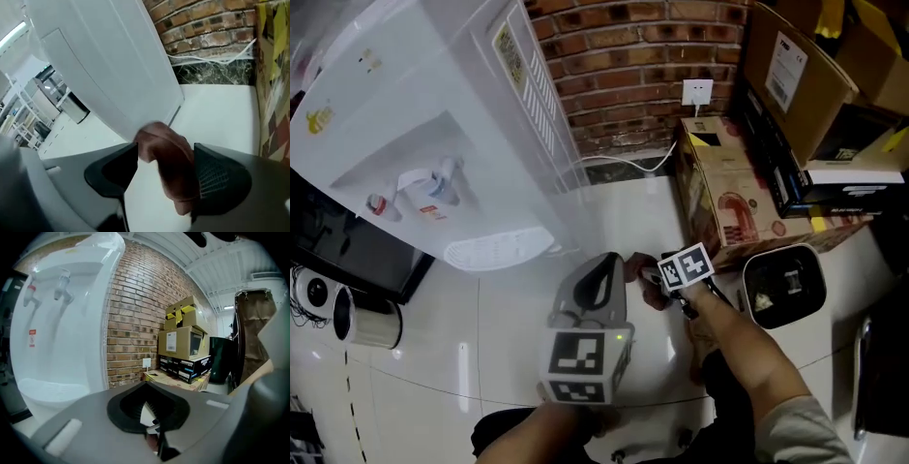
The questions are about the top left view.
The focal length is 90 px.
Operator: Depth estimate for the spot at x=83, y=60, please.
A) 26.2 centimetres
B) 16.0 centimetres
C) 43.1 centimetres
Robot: B
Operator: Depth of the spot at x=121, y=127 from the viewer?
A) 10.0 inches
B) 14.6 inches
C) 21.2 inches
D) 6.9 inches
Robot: A
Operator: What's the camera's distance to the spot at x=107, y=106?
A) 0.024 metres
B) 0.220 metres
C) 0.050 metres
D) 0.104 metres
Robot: B
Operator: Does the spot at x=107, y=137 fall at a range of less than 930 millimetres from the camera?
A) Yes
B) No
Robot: A
